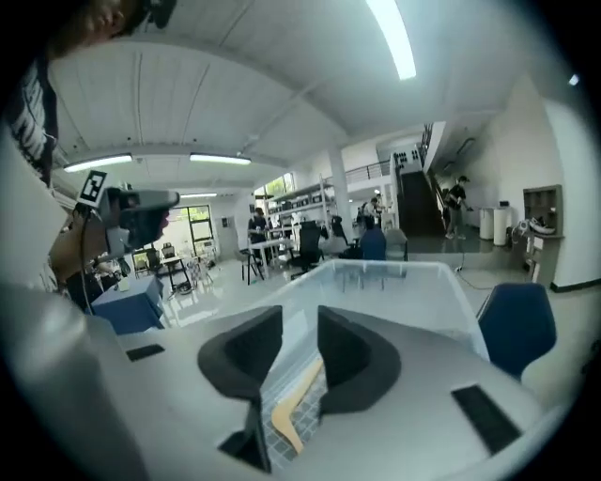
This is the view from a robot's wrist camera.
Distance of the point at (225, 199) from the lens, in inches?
~227.4 in
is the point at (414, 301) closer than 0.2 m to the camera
no
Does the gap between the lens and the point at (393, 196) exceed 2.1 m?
yes
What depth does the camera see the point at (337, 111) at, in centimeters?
~182.9 cm
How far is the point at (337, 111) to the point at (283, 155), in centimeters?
~177.3 cm
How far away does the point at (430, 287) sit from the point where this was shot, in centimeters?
~37.3 cm
